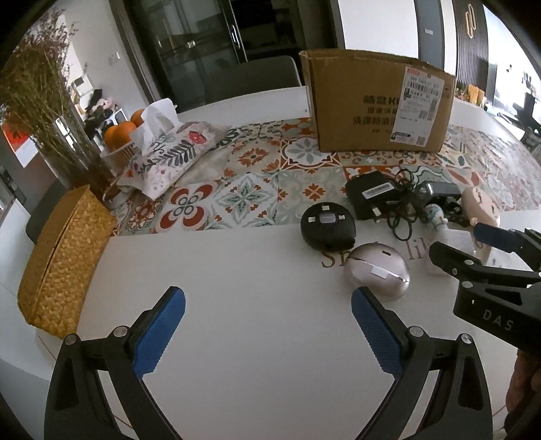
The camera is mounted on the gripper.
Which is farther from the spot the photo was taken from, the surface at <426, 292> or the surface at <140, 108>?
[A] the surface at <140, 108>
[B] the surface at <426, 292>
A
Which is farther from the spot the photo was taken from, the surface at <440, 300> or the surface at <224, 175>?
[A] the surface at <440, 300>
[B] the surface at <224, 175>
B
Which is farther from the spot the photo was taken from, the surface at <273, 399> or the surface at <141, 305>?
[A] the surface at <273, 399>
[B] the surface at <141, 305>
B
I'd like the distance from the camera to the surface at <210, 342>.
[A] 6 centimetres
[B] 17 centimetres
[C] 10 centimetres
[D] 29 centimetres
B
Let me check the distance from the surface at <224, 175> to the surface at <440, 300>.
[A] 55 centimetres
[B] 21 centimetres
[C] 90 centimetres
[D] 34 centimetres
D
